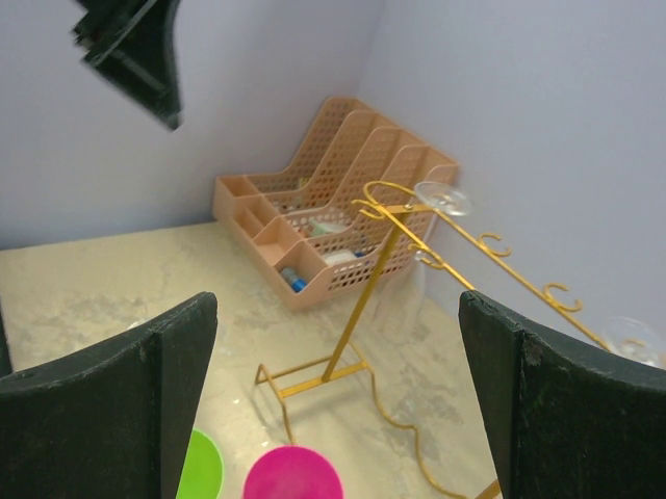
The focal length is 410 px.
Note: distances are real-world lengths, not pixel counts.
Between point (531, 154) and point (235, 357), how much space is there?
0.58m

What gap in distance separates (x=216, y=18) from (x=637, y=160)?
0.69 metres

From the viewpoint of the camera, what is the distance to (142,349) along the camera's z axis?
9.4 cm

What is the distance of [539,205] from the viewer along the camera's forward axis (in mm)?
687

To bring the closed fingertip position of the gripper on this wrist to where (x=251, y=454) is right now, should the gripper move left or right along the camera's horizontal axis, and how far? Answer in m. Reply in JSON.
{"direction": "left", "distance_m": 0.109}

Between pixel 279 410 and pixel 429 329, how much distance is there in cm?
35.3

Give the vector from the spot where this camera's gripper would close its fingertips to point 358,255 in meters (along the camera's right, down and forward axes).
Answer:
(0.041, -0.015, 0.731)

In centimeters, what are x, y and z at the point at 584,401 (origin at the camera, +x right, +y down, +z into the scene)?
(4.4, 2.7, 7.3)

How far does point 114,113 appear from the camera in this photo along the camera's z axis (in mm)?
668

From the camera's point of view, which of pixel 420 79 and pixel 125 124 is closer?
pixel 125 124

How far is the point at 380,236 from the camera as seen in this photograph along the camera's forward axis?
36.03 inches

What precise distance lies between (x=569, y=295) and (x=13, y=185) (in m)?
0.92

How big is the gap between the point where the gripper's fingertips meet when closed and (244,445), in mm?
444

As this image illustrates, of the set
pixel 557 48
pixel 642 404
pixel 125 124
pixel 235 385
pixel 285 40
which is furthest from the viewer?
pixel 285 40

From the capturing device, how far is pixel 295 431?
0.55m

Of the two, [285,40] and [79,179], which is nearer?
[79,179]

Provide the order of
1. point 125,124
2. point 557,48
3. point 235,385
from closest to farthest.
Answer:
point 235,385 < point 557,48 < point 125,124

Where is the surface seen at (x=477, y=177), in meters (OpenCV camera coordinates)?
(0.257, -0.146, 0.763)

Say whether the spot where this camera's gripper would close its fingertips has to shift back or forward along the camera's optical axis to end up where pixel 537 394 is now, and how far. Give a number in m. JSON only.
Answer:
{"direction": "back", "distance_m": 0.059}

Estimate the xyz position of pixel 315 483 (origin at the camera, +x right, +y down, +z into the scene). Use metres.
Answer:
(-0.022, 0.206, 0.364)

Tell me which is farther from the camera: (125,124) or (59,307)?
(125,124)

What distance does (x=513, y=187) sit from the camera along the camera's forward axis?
71.4cm

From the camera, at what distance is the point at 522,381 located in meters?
0.10

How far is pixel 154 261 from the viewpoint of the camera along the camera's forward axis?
0.73 metres

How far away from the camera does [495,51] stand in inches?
27.47

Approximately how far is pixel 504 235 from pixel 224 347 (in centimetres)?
52.1

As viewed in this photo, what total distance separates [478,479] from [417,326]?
0.29m
